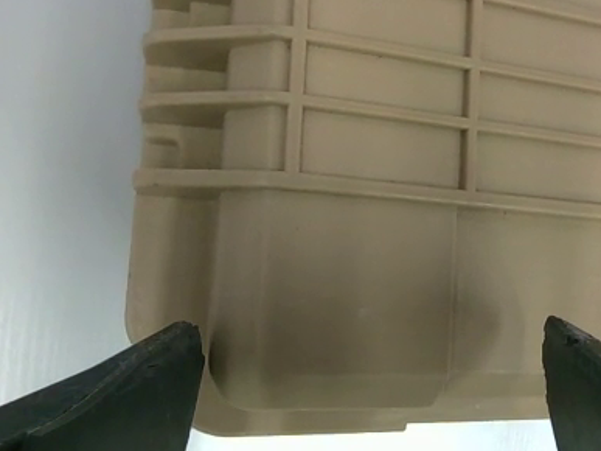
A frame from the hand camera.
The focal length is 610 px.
relative depth pixel (115, 27) wrt pixel (72, 406) (mm):
254
camera-nearest of pixel (25, 47) and the ribbed wall at (482, 196):
ribbed wall at (482, 196)
which farther pixel (547, 84) or pixel (84, 216):
pixel (84, 216)
